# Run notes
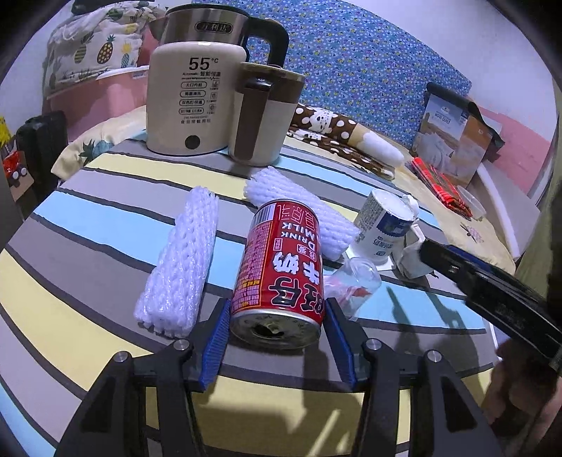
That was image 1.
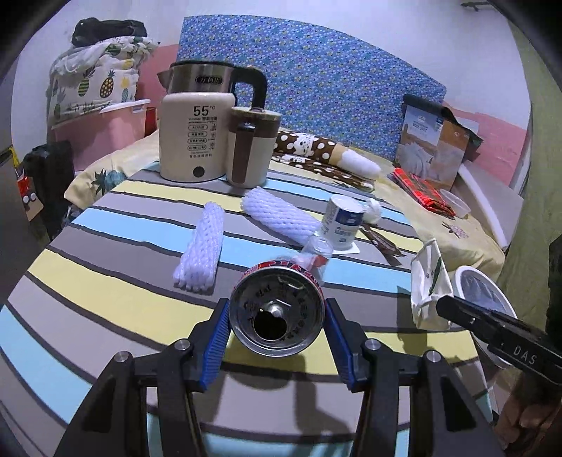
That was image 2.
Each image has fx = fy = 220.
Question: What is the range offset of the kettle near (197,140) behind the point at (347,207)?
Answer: 56 millimeters.

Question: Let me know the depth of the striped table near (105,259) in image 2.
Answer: 177 millimeters.

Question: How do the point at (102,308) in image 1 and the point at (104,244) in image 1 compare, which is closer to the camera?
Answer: The point at (102,308) in image 1.

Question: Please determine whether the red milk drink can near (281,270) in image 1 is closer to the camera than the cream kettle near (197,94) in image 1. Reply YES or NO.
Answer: YES.

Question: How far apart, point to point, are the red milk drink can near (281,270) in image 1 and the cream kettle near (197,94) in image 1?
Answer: 237 millimeters.

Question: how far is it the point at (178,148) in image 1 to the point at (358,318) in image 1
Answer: 282 millimeters.

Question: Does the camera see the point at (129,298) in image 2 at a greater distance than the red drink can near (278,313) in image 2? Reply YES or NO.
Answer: YES.

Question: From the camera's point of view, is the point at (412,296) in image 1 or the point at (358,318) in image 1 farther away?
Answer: The point at (412,296) in image 1.

